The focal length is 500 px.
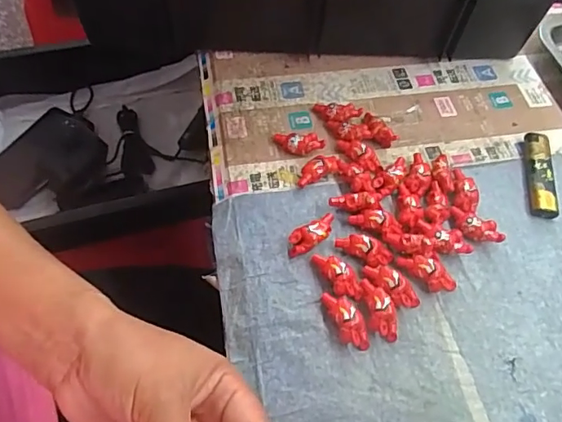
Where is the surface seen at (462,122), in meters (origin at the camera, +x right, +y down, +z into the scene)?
(0.162, -0.080, 0.439)

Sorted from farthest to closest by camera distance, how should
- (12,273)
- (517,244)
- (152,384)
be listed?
1. (517,244)
2. (12,273)
3. (152,384)

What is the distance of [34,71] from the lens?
733 millimetres

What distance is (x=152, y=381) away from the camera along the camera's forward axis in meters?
0.253

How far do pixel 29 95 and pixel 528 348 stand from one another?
2.411ft

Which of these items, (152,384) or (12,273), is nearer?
(152,384)

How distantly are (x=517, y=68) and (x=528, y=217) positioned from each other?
0.566 ft

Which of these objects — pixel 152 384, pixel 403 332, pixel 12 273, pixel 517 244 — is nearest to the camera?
pixel 152 384

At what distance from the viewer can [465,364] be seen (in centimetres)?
33.0

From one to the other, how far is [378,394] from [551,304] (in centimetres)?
14.5

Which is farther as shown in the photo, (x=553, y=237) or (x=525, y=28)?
(x=525, y=28)

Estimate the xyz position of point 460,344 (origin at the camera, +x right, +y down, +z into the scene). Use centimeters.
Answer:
(12.0, 8.9, 33.6)

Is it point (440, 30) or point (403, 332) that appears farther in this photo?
point (440, 30)

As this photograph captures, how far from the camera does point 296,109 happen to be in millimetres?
438

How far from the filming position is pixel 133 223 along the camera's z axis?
0.640 metres

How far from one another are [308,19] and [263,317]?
10.60 inches

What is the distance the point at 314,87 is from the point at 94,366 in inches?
11.65

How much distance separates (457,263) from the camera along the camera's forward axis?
364mm

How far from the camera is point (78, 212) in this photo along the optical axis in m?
0.574

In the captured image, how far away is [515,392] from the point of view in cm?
32.1

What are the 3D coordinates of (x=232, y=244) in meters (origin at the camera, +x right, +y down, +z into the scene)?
(-0.035, 0.023, 0.365)

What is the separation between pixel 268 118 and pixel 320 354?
8.01 inches

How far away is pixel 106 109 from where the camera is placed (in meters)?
0.756
